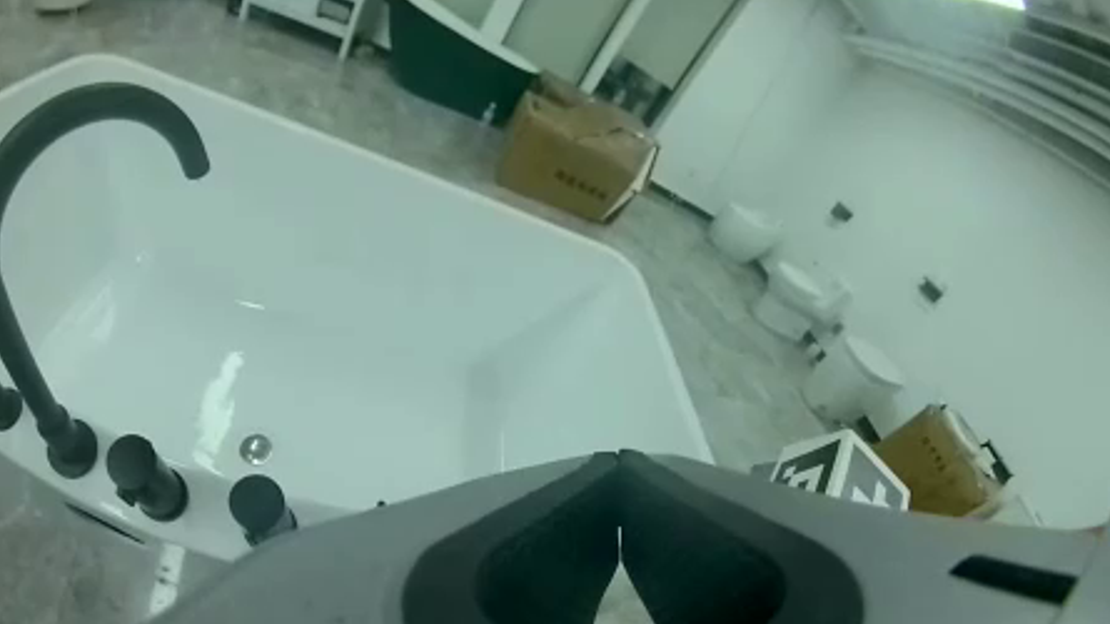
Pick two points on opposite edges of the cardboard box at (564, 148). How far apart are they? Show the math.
True span ≈ 85.2 cm
Endpoints: (513, 123), (642, 187)
Span in the image = sqrt((642 - 513)^2 + (187 - 123)^2) = 144 px
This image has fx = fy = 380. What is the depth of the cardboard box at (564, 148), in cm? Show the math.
Depth = focal length * true span / span in the image = 380 * 85.2 / 144 = 224.8 cm
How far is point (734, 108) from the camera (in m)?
3.606
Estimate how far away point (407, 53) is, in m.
2.290
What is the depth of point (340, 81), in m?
2.045
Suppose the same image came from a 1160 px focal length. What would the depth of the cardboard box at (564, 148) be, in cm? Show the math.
Depth = focal length * true span / span in the image = 1160 * 85.2 / 144 = 686.3 cm
